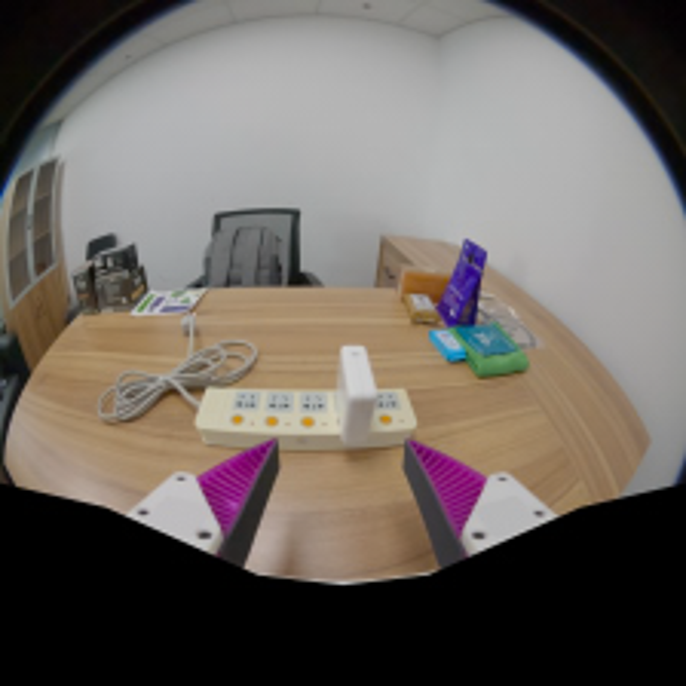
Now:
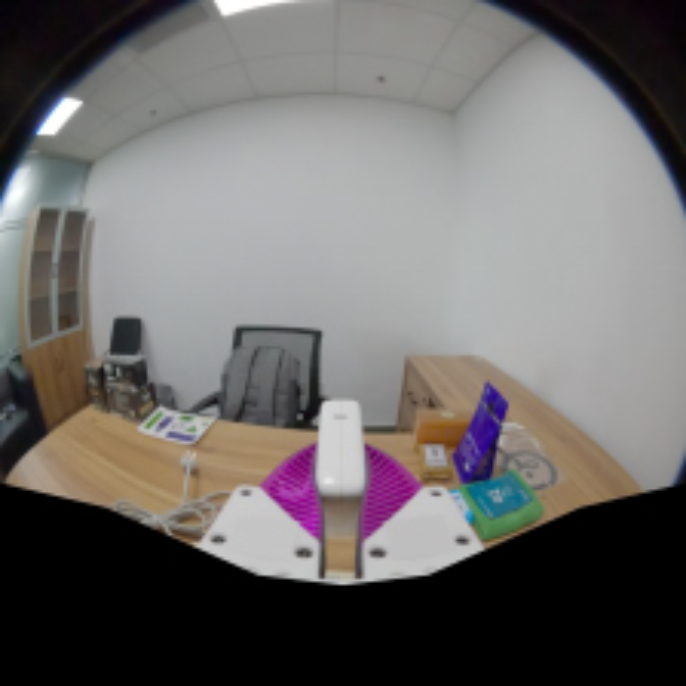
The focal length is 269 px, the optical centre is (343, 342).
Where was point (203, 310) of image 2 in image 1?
[177, 209]
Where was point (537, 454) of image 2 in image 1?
[515, 321]
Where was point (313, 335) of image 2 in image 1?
[292, 214]
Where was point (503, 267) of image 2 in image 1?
[479, 164]
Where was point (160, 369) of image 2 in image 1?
hidden
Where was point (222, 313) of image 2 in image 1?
[196, 209]
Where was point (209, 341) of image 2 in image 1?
[184, 238]
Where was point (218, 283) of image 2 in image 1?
[192, 180]
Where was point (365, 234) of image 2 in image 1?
[342, 125]
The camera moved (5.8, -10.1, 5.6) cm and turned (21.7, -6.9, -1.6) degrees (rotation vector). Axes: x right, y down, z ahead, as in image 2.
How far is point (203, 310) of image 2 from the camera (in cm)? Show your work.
In image 1: (177, 209)
Lens distortion: too large to triangulate
Estimated depth ≈ 159.5 cm
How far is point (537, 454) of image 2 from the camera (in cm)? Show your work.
In image 1: (515, 321)
Lens distortion: too large to triangulate
Estimated depth ≈ 48.8 cm
